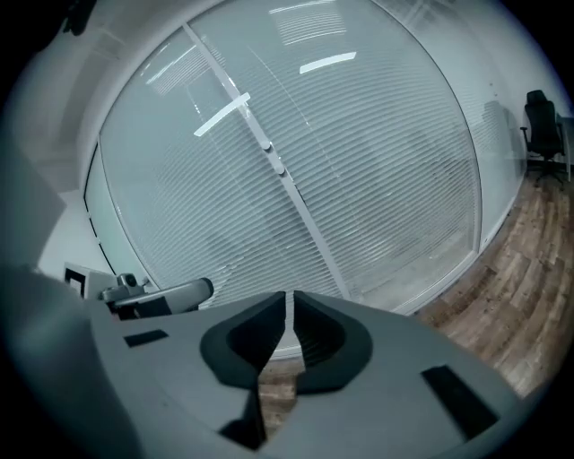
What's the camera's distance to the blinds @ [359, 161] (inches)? 18.1
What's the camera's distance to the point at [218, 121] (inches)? 17.8
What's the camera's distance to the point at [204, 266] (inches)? 26.2
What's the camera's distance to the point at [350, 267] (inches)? 23.0
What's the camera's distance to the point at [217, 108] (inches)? 17.1
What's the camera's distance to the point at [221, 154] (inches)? 19.5
